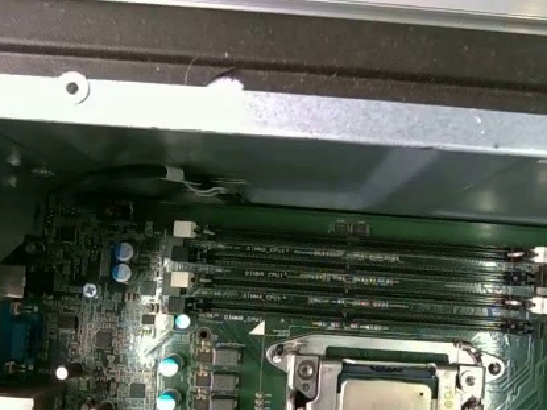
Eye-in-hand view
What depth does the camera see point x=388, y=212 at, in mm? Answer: 216 mm
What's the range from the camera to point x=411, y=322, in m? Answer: 0.218 m
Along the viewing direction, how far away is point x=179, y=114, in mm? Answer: 81 mm
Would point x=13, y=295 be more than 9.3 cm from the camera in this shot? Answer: yep
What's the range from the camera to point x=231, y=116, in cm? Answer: 8.1 cm
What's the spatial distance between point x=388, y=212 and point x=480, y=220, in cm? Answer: 4.1 cm
